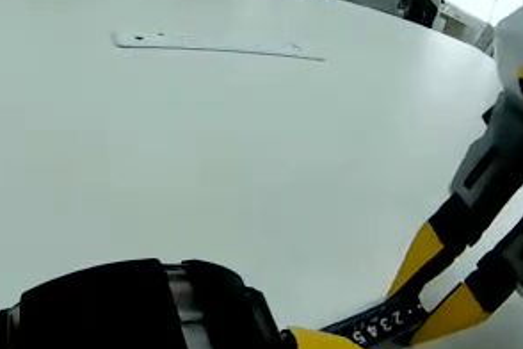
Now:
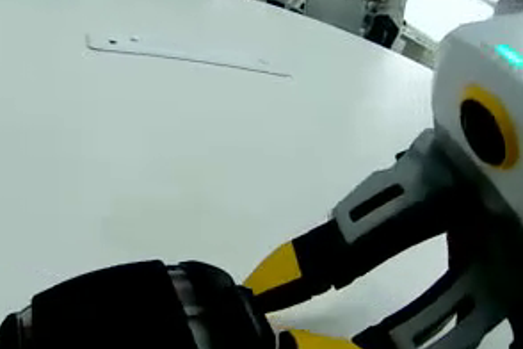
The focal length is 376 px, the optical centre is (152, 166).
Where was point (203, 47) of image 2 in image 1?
[235, 36]
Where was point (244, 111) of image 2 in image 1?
[279, 96]
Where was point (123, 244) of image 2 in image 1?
[149, 238]
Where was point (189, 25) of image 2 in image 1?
[220, 16]
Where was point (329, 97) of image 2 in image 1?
[369, 77]
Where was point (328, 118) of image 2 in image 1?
[367, 99]
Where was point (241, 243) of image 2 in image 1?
[275, 232]
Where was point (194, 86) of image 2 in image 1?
[226, 75]
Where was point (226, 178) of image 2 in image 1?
[260, 166]
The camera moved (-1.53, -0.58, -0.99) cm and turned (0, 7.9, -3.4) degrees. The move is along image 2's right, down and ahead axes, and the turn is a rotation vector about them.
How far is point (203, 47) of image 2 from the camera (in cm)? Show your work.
Match in image 1: (235, 36)
Lens distortion: too large to triangulate
Depth ≈ 52.5 cm
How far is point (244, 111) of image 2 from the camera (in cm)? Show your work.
Match in image 1: (279, 96)
Lens distortion: too large to triangulate
Depth ≈ 38.6 cm
